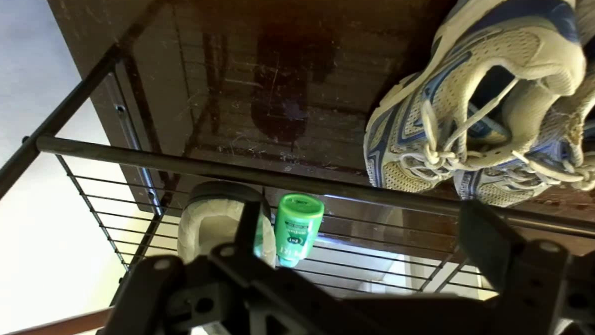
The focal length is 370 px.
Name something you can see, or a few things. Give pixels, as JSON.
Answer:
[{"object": "wire rack shelf", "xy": [146, 160]}]

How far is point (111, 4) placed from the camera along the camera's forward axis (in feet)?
1.22

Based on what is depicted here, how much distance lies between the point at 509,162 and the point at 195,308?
1.097ft

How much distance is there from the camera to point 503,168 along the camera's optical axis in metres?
0.37

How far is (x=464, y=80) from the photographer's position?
283 mm

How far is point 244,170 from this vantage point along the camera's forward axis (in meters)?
0.31

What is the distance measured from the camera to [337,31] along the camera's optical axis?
0.36m

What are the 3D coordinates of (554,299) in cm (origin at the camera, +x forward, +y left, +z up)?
(8.6, -6.0, -3.1)

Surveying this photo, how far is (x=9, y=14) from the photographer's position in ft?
2.04

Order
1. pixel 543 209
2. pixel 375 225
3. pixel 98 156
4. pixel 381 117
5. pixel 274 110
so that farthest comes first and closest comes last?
1. pixel 375 225
2. pixel 543 209
3. pixel 274 110
4. pixel 381 117
5. pixel 98 156

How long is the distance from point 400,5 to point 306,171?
257 mm

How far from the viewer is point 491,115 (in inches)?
12.50

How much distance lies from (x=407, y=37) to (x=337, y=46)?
0.07 m

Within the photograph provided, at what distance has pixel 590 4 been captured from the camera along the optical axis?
0.28 meters

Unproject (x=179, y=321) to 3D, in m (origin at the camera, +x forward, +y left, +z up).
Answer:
(0.110, 0.035, -0.046)

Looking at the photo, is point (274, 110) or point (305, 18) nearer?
point (305, 18)

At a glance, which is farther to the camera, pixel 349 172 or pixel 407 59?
pixel 349 172

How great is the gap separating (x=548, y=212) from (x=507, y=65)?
352mm
